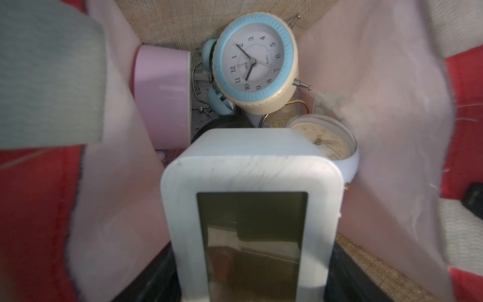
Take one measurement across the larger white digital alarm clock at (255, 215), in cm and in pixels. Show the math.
Physical size ≈ 6.7 cm
Edges: (165, 215), (339, 215)
Size in the image = 339 − 165 = 174 px
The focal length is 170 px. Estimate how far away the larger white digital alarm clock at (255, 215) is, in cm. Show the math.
Depth = focal length × physical size ÷ size in the image = 170 × 6.7 ÷ 174 = 6.5 cm
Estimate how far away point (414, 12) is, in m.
0.11
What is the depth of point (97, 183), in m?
0.07
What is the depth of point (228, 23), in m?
0.17
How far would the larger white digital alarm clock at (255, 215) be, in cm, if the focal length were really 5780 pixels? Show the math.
Depth = focal length × physical size ÷ size in the image = 5780 × 6.7 ÷ 174 = 222.6 cm
